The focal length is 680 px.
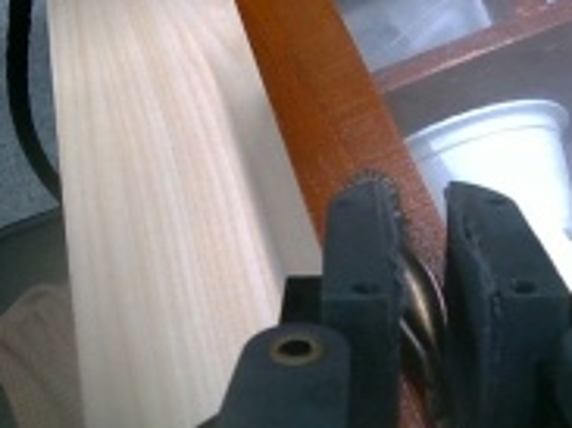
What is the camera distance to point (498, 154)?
14.2cm

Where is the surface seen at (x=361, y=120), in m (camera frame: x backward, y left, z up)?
(-0.147, -0.017, 0.020)

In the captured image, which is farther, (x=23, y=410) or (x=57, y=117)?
(x=23, y=410)

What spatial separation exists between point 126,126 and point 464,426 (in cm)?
19.1

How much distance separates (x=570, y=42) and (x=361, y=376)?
10.7cm

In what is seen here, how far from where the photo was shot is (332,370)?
2.74 inches

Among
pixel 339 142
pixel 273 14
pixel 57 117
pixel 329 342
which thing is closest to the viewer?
pixel 329 342

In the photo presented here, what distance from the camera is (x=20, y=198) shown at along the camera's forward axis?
1.278m

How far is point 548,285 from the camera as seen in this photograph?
7.8cm

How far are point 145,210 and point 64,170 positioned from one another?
0.135ft

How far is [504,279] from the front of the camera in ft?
0.262

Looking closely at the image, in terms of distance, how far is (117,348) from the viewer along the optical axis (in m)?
0.205

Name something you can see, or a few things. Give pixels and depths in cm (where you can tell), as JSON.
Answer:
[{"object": "small metal catch", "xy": [417, 307]}, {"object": "white pod", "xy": [498, 145], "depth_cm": 14.3}]

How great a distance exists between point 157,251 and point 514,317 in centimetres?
15.6

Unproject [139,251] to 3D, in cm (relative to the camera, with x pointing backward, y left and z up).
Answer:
(-22.1, 4.6, -1.2)

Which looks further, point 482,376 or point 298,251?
point 298,251

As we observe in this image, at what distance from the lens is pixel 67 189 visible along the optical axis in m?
0.244

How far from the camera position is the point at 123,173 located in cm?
24.0
